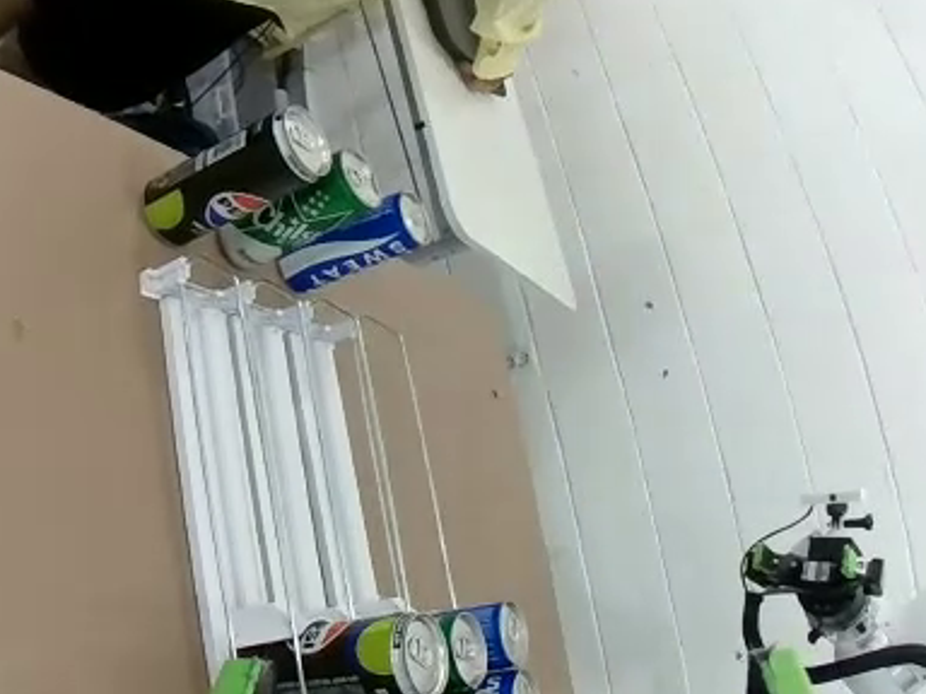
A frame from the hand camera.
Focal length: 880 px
Please tell me how long the black soda can at (278,155) is.
14.2 cm.
